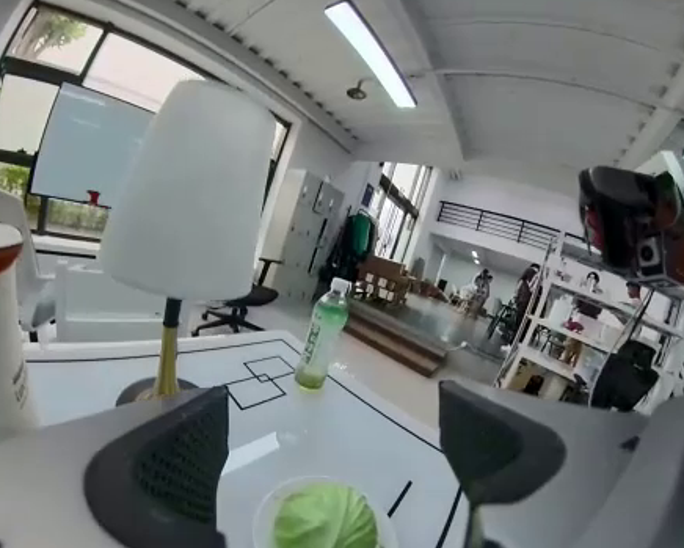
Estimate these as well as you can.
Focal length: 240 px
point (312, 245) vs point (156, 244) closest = point (156, 244)
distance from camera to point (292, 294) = 3397 millimeters
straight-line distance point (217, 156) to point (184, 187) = 35 millimeters
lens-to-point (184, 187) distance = 144 millimeters
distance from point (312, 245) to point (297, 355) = 2893 millimeters
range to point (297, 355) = 562 millimeters
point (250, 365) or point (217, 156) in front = point (217, 156)
